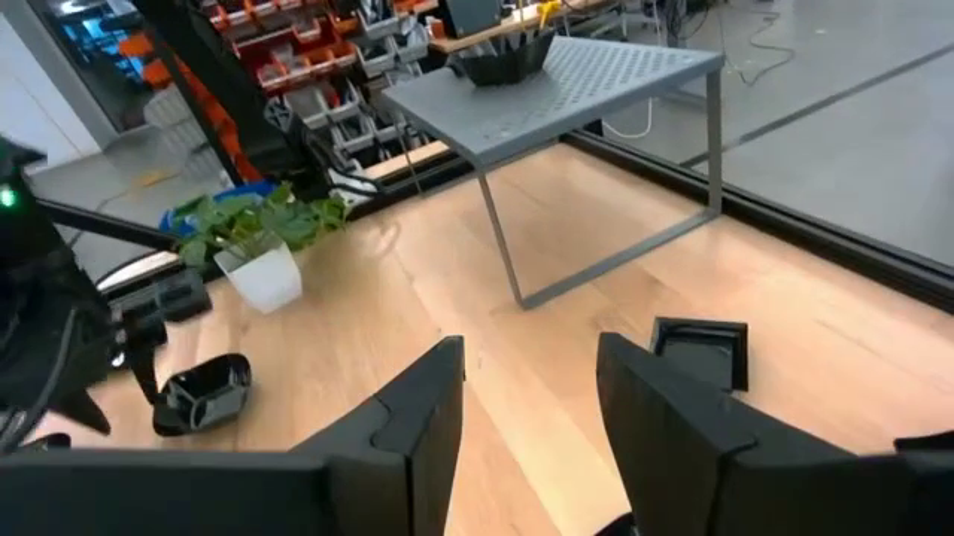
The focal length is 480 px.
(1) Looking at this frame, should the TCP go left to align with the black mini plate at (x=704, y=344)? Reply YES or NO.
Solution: NO.
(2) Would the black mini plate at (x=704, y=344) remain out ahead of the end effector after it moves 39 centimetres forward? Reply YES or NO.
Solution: NO.
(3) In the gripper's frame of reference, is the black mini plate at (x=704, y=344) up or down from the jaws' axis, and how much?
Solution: Down: 11.4 centimetres.
